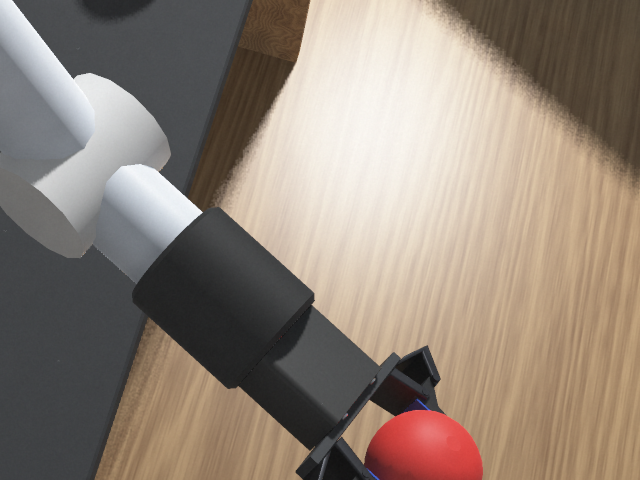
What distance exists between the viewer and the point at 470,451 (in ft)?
2.369

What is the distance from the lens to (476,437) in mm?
1656

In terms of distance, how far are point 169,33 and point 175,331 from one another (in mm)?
324

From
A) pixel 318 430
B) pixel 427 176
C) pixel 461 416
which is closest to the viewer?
pixel 318 430

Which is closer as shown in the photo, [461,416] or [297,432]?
[297,432]

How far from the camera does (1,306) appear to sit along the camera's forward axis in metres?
0.874

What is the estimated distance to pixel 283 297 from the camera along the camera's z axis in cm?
71.8

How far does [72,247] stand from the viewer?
2.417ft

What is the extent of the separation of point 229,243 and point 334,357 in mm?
85

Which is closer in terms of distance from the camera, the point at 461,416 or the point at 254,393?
the point at 254,393

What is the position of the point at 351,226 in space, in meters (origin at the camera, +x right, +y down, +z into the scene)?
(0.041, -0.017, 1.760)

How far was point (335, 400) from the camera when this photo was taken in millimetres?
720

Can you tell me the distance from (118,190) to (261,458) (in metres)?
0.932

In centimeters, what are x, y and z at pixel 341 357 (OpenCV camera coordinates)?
(1.2, 6.4, 74.1)

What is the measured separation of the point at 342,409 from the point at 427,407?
6.4 cm

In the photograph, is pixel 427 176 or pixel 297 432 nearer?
pixel 297 432

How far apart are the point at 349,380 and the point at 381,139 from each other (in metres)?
1.111

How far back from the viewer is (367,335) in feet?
5.564

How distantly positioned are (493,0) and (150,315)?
131.8 centimetres

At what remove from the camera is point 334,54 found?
1.872 metres

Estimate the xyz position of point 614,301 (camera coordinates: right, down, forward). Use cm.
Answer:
(38.1, 8.0, 176.2)

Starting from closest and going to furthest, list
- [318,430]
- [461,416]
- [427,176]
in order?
1. [318,430]
2. [461,416]
3. [427,176]

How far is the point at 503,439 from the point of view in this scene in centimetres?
166.0
